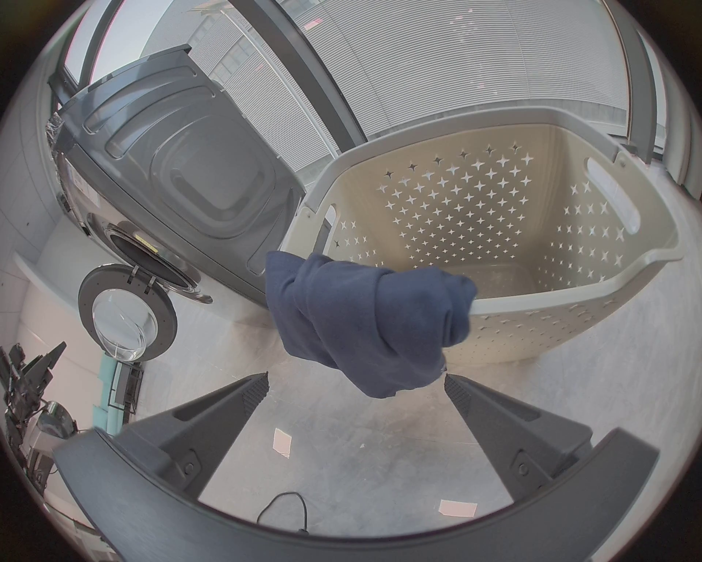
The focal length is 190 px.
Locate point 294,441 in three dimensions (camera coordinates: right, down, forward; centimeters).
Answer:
(-15.4, 44.0, 40.9)

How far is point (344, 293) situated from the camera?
122 mm

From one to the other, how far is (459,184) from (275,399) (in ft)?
2.332

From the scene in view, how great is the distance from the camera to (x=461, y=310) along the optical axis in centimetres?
10.7

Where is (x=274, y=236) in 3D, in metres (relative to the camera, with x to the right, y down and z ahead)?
(-0.193, -0.111, 0.452)

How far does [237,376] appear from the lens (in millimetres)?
642

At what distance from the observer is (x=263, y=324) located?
2.067 ft

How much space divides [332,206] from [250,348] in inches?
26.60

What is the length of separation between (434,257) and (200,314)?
1491 millimetres

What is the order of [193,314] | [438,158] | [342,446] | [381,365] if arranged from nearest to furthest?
[381,365]
[438,158]
[342,446]
[193,314]

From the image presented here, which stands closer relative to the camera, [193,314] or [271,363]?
[271,363]

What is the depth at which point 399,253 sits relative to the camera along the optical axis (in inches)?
17.10

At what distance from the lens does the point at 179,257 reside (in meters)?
0.268

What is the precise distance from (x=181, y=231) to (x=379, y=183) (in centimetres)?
36.2

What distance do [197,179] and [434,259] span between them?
0.552m

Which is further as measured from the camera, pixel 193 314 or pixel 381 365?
pixel 193 314

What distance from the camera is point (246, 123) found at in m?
0.369

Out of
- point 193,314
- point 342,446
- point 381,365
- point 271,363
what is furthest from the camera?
point 193,314

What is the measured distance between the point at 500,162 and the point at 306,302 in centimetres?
32.8

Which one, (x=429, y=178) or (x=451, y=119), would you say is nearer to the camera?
(x=451, y=119)

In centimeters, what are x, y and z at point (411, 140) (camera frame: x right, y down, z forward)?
(8.7, -20.2, 22.9)

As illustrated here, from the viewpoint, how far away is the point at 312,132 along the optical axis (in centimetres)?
72.5

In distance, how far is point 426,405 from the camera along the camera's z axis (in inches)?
13.02
